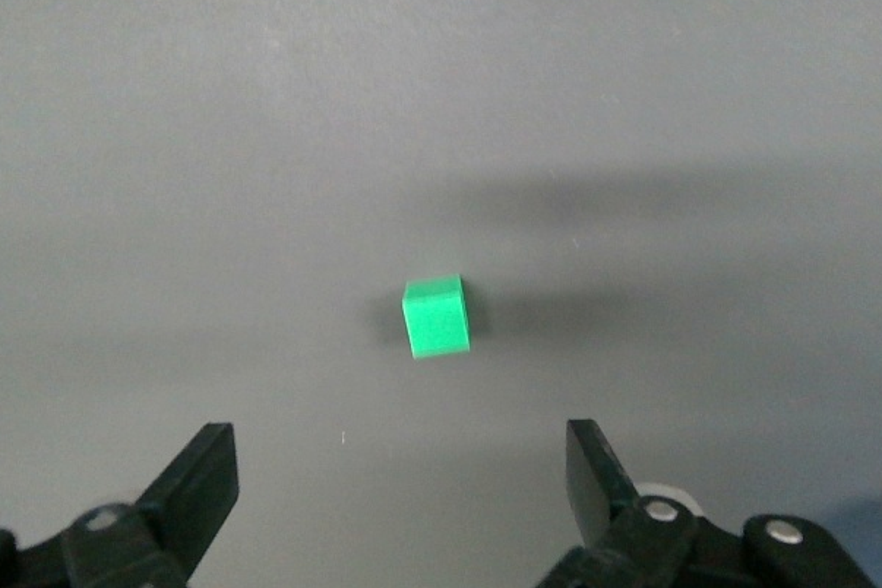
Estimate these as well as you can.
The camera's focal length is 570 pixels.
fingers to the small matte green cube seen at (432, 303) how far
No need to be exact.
18 cm
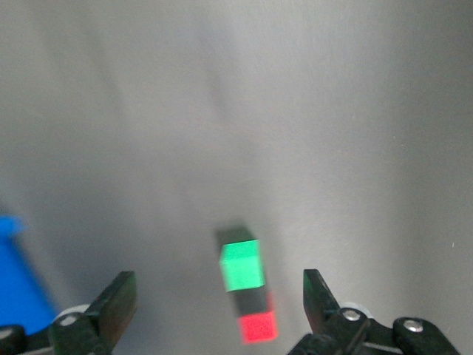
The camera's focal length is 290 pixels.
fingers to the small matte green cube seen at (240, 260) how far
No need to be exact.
12 cm
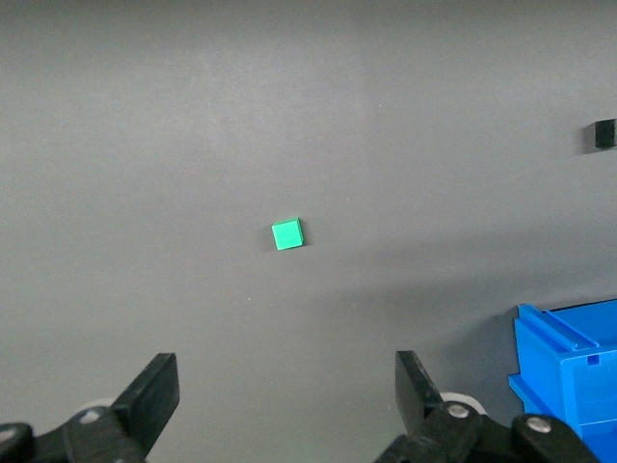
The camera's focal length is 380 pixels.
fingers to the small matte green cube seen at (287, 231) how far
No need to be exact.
36 cm
